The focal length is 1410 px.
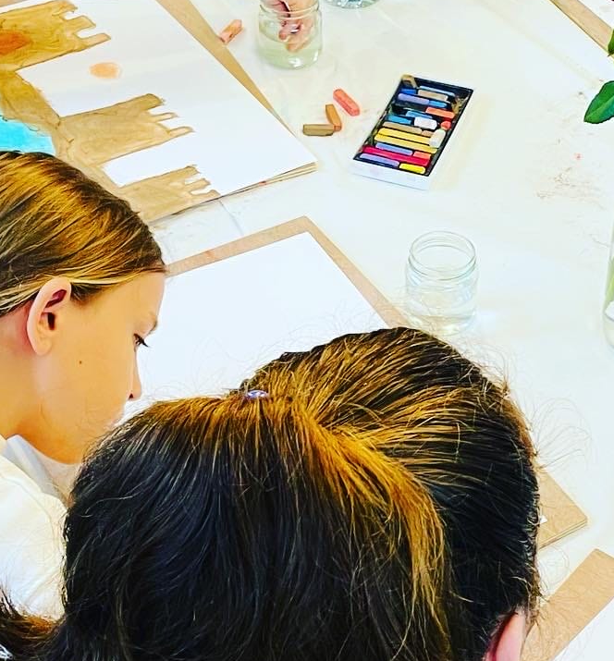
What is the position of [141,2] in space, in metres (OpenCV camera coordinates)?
(-0.22, -0.43, 1.83)

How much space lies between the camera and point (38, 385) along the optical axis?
1206mm

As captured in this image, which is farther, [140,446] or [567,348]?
[567,348]

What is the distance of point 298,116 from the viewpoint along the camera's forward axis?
1666 millimetres

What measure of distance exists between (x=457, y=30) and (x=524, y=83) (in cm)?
14

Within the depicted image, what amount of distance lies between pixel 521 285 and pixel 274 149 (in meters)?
0.34

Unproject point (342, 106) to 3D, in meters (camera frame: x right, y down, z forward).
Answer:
(0.04, -0.27, 1.67)

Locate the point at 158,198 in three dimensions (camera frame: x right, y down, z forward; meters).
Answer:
(-0.16, -0.14, 1.54)

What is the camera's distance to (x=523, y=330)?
1.41m

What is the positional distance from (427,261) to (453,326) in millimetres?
71

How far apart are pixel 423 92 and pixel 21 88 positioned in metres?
0.48

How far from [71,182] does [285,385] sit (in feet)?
1.66

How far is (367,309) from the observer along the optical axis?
141 centimetres

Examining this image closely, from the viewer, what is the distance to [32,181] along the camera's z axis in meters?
1.20

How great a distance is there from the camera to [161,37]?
1.77 metres

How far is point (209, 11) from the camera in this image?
183 centimetres

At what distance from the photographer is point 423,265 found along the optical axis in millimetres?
1400

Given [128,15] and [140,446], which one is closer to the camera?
[140,446]

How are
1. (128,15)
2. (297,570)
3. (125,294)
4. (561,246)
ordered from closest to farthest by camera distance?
1. (297,570)
2. (125,294)
3. (561,246)
4. (128,15)

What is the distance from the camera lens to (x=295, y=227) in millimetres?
1506

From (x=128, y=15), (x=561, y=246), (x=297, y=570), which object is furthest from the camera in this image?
(x=128, y=15)

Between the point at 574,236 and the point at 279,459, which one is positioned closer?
the point at 279,459

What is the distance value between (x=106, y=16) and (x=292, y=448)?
1.23 m
